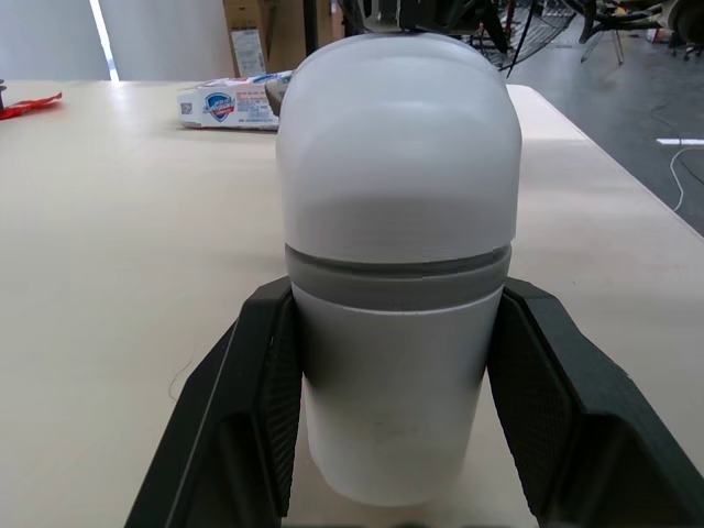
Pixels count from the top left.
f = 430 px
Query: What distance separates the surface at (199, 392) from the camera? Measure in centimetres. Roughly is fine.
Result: Approx. 6 cm
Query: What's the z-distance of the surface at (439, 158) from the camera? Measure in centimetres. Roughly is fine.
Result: Approx. 6 cm
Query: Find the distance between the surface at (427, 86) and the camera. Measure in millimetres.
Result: Approx. 68 mm
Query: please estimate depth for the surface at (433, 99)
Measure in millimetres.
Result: Approx. 67 mm
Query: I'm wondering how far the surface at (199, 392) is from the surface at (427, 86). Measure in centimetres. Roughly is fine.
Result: Approx. 6 cm
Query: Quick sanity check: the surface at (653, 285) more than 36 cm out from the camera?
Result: Nope
